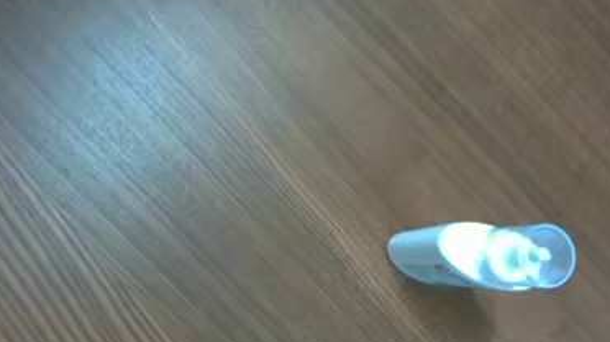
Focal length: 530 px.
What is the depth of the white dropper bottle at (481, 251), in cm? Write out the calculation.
Actual span ≈ 3.3 cm
Edges: (481, 286), (482, 224)
Span in pixels = sqrt((482 - 481)^2 + (286 - 224)^2) = 62 px
Distance = focal length * actual span / span in pixels = 530 * 3.3 / 62 = 28.2 cm
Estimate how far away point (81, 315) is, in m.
0.33
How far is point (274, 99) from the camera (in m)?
0.37
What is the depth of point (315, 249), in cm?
36.5
